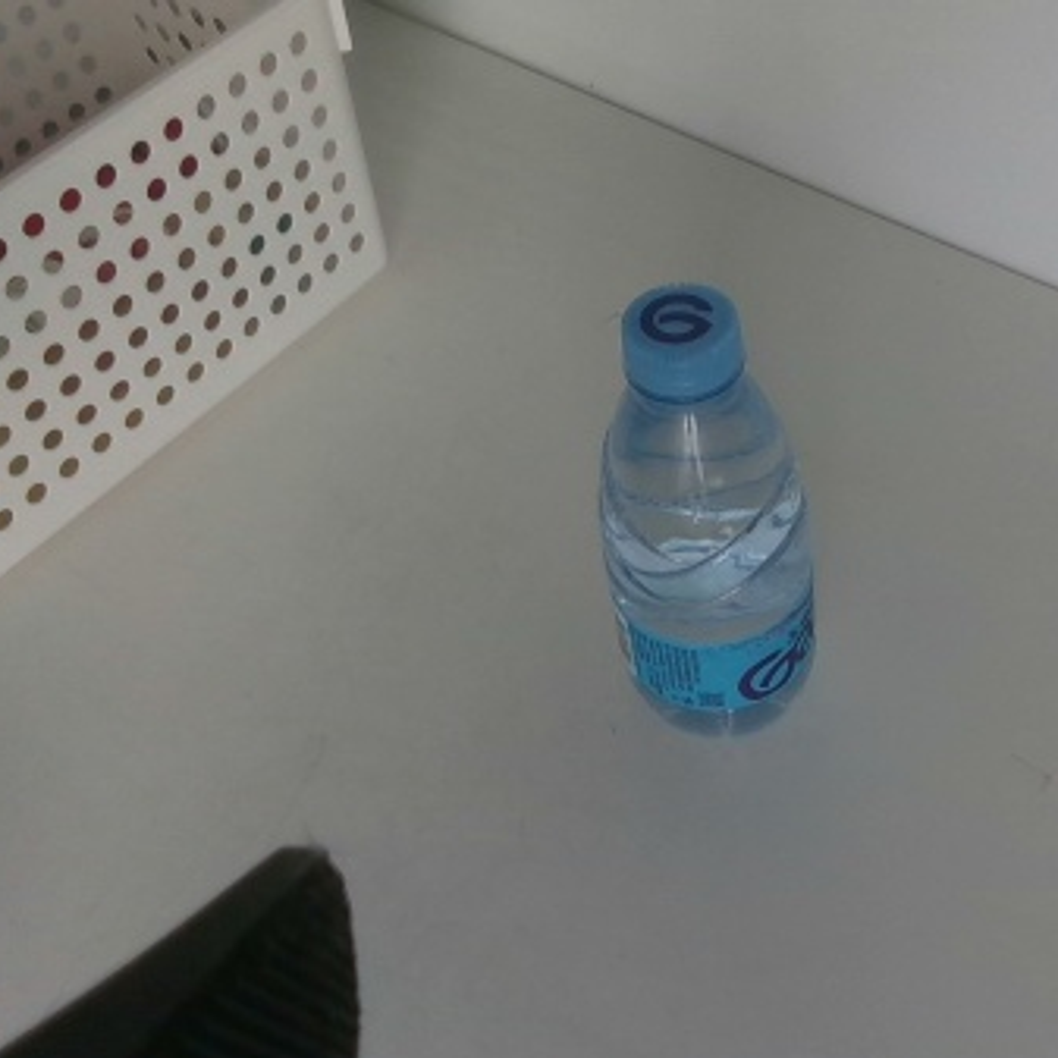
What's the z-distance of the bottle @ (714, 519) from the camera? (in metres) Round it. Approximately 0.41 m.
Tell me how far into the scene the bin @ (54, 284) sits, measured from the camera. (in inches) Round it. The bin @ (54, 284) sits about 20 in away.
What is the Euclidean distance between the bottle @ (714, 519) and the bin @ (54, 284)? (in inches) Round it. Straight line: 10 in.
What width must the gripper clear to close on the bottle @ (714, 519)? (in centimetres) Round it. It's about 6 cm across.
